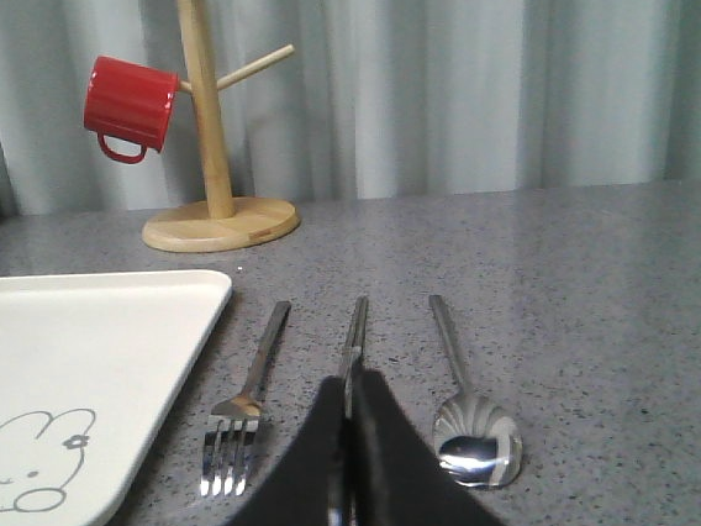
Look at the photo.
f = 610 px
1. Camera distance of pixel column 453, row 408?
Roughly 0.277 meters.
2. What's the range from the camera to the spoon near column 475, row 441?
Roughly 0.260 meters from the viewpoint.
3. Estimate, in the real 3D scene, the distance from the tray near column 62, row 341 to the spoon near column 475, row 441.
Approximately 0.265 meters.
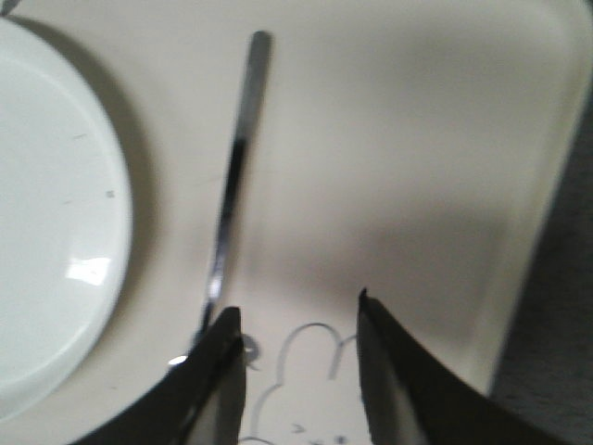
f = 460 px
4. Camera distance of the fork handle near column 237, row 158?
Roughly 0.202 meters.
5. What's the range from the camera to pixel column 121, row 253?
Roughly 0.192 meters from the viewpoint.
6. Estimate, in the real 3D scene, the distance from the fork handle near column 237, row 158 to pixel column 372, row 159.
Approximately 0.059 meters.
